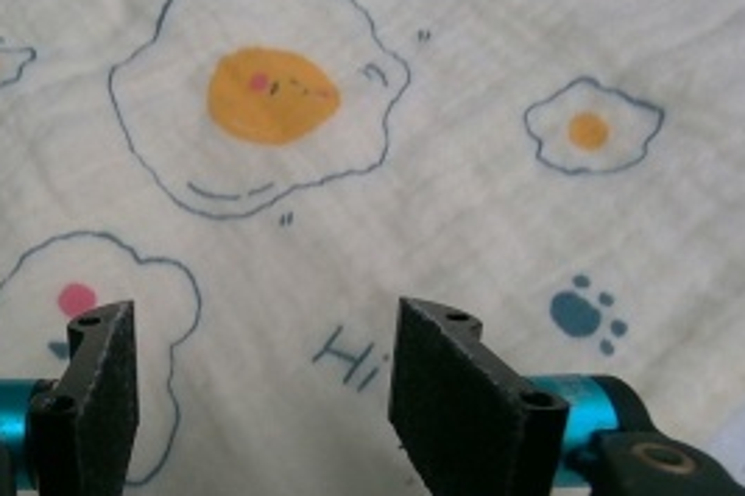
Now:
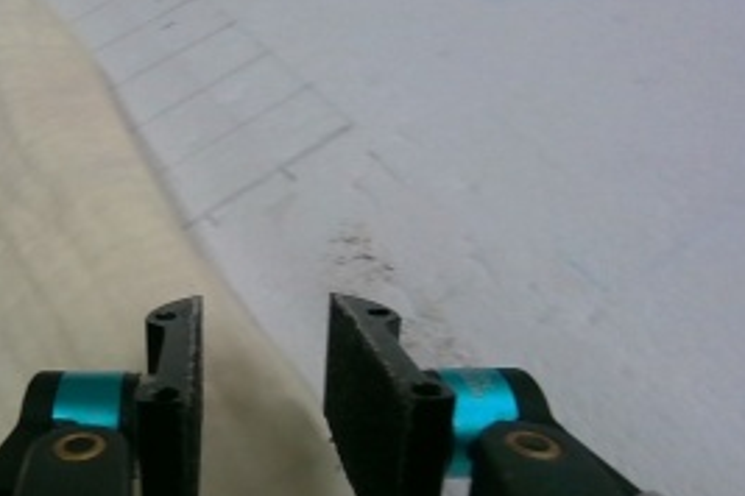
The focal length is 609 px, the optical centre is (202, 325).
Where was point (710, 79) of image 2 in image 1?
out of view
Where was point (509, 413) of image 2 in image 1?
on the gripper
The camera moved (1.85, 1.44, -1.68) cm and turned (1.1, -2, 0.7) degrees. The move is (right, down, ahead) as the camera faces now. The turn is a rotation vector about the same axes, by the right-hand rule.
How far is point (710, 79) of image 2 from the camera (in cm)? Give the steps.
Match in image 1: out of view, so can't triangulate
Depth by eye ≈ 15.4 cm
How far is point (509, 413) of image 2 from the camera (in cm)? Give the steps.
Match in image 1: it moves with the camera, so can't triangulate
Depth by eye ≈ 7.5 cm
